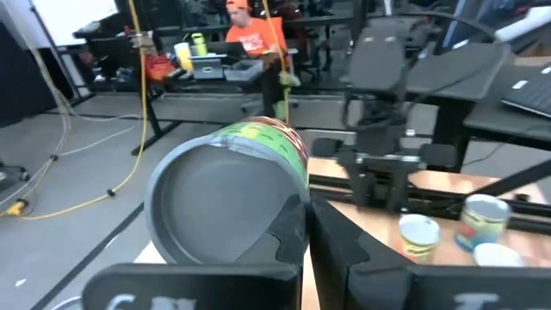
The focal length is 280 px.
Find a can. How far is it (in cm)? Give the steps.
Location: (486, 211)
Opposite edges: (475, 247), (492, 196)
Size in pixels = sqrt((492 - 475)**2 + (247 - 196)**2) = 54 px
True size ~ 10.1 cm
Depth = focal length * true size / size in pixels = 280 * 10.1 / 54 = 52.4 cm
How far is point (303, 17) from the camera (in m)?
2.921
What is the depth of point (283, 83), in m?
2.532
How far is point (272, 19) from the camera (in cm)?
244.7
